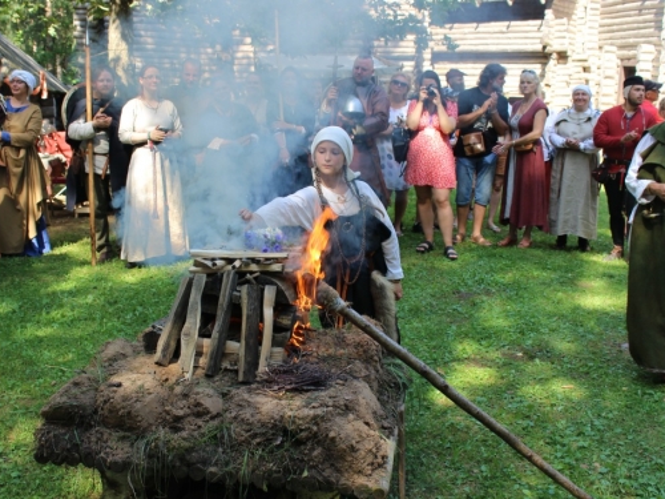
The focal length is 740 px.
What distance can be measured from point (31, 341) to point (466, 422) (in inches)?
134

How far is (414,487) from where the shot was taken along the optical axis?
3.80 m

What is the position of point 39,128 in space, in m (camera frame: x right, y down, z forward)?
(-3.35, -1.38, 8.28)

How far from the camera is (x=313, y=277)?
3638 millimetres

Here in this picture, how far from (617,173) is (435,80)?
2.27 metres

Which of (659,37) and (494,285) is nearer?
(494,285)

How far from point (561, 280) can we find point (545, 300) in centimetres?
79

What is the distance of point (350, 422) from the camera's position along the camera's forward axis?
2.92 meters

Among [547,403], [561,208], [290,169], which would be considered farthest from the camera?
[561,208]

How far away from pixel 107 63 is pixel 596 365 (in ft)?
19.6

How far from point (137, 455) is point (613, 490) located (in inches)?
95.8

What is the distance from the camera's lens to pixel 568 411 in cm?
470

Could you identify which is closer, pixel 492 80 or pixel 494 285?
pixel 494 285

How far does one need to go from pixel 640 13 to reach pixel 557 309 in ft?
49.9

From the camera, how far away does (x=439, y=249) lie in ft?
29.4

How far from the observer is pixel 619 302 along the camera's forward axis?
7.04 meters

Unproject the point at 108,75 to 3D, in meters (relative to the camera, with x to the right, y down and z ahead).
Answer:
(-2.48, -1.93, 8.05)

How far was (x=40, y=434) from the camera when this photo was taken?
10.0ft

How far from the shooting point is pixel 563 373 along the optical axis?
534 cm

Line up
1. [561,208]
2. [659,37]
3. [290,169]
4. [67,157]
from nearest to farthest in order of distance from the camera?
[290,169] → [561,208] → [67,157] → [659,37]

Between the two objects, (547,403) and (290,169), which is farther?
(290,169)

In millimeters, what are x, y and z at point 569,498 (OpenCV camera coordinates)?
(1197, 1255, 3762)

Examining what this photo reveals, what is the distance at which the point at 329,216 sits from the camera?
4.19 meters
